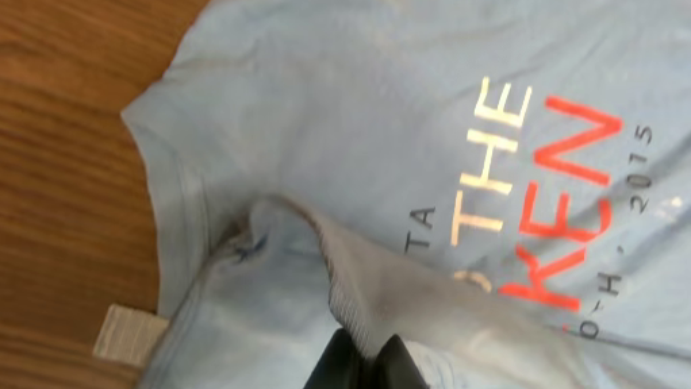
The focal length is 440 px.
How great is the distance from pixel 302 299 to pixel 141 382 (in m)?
0.087

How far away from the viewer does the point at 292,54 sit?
228 mm

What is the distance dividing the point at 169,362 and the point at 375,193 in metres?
0.133

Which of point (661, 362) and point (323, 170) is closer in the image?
point (323, 170)

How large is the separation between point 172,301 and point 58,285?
0.051 metres

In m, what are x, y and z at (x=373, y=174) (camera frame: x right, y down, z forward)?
(0.016, -0.011, 0.237)

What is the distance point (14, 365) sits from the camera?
209mm

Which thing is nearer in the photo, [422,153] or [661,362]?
[422,153]

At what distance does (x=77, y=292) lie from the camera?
21.3cm

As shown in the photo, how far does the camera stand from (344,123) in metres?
0.234

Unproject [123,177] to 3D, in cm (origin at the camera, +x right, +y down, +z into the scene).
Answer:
(-10.5, -0.8, 21.4)

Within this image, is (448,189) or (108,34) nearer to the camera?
(108,34)

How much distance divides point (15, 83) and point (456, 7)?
0.723 ft

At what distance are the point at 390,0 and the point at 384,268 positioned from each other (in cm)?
14.4

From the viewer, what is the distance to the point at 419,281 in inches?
9.56

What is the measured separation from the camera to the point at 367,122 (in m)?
0.236

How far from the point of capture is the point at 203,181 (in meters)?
0.221

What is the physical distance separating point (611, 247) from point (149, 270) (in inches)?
10.47

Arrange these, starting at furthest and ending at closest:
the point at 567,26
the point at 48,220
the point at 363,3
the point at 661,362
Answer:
the point at 661,362, the point at 567,26, the point at 363,3, the point at 48,220

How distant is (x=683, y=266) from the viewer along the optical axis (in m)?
0.276

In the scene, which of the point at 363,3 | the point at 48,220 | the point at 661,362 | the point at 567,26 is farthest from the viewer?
the point at 661,362

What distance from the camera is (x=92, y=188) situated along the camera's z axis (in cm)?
21.2

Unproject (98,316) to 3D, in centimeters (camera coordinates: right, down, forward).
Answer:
(-11.8, 5.9, 21.5)
